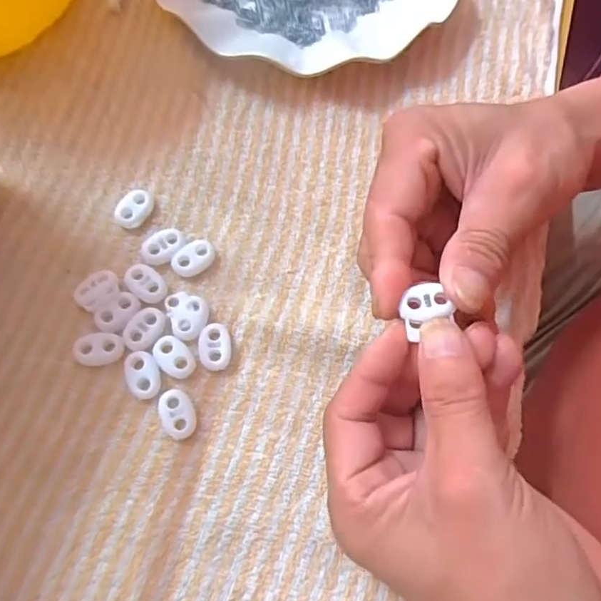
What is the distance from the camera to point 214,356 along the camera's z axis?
258 mm

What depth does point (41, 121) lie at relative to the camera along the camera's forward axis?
0.300m

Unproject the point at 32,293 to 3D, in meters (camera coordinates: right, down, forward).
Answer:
(-0.131, -0.003, 0.267)

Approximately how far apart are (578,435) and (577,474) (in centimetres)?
1.7

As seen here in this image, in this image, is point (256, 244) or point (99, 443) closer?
point (99, 443)

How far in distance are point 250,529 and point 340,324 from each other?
10.0 centimetres

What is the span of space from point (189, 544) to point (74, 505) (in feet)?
0.172

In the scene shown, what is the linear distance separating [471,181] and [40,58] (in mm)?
254

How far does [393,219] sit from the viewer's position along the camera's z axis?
0.218 metres

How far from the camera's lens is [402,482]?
19.7 cm

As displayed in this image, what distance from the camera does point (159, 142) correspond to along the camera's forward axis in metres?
0.300

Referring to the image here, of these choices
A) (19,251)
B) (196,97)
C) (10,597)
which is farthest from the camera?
(196,97)

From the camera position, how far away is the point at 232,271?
0.907 ft

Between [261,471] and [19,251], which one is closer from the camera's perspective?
[261,471]

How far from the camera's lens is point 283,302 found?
0.890 feet

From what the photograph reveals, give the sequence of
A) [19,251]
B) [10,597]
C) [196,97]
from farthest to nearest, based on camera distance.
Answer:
[196,97] → [19,251] → [10,597]

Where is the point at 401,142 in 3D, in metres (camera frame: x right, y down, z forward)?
(0.040, -0.063, 0.223)

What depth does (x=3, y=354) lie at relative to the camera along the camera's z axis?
25.6cm

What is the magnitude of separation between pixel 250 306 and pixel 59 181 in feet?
0.404

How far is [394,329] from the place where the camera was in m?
0.213

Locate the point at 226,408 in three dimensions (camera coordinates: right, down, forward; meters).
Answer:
(-0.034, 0.050, 0.254)

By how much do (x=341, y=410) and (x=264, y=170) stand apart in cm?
14.6
